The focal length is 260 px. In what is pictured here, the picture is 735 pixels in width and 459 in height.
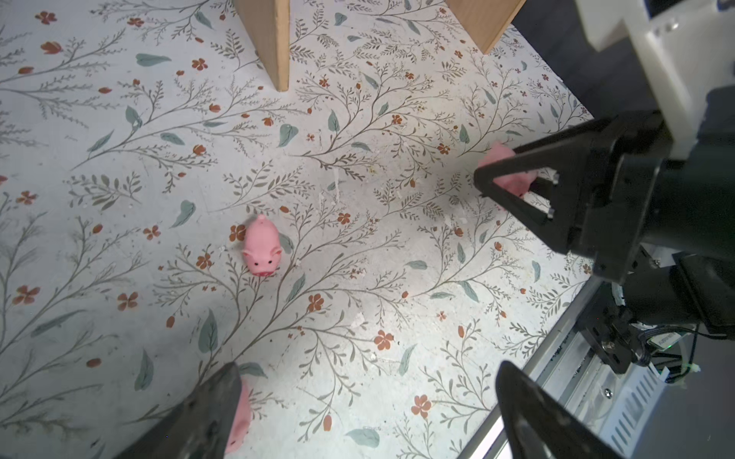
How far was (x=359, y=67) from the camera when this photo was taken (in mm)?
369

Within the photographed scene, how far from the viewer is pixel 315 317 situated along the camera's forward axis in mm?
239

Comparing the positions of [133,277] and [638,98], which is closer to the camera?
[133,277]

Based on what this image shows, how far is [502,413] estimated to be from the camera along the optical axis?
0.09 m

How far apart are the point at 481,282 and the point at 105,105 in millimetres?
428

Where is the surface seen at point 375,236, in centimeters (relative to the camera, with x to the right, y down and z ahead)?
(0.9, 0.8, 28.5)

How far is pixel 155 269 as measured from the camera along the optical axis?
0.22 m

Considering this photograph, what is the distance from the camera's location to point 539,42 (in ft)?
1.83

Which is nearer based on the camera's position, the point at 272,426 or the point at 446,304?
the point at 272,426

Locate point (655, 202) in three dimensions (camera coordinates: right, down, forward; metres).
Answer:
(0.145, -0.013, 0.130)

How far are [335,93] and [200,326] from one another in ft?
0.95

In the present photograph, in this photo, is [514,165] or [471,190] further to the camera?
[471,190]

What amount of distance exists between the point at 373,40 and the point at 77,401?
48.9cm

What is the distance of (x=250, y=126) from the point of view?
28.8 centimetres

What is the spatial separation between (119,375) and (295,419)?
13.2 centimetres

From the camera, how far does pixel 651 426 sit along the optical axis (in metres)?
0.30

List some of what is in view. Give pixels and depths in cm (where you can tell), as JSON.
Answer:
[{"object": "loose pig", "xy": [261, 246], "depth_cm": 22.2}, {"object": "gripped pig", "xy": [515, 182], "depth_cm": 19.8}, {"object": "half-hidden pig", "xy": [240, 413]}]

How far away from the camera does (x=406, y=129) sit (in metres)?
0.35
